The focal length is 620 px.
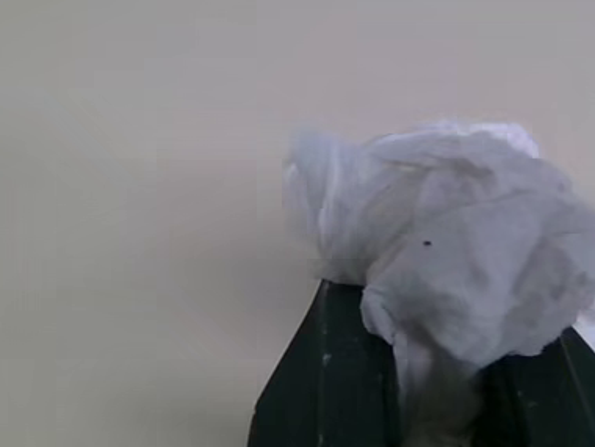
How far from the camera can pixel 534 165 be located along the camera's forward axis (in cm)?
7.8

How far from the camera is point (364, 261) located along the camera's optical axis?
76mm

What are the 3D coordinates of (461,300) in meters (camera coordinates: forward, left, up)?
(0.063, -0.017, -0.008)

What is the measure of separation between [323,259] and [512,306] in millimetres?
27

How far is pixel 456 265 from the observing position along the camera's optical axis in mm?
65

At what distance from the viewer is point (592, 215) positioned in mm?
71

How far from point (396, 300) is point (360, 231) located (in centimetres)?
1.4

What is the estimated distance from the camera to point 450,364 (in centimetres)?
6.5

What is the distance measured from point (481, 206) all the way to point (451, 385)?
20 mm

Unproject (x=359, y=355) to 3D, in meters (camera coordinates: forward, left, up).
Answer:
(0.064, -0.007, -0.014)

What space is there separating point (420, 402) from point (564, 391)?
15mm

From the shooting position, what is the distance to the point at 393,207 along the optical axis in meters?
0.08

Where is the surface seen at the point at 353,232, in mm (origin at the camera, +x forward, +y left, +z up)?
(79, -7, -1)

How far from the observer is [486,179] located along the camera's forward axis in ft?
0.24

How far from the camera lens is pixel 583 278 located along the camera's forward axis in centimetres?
6.4

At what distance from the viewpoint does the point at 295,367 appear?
66 mm
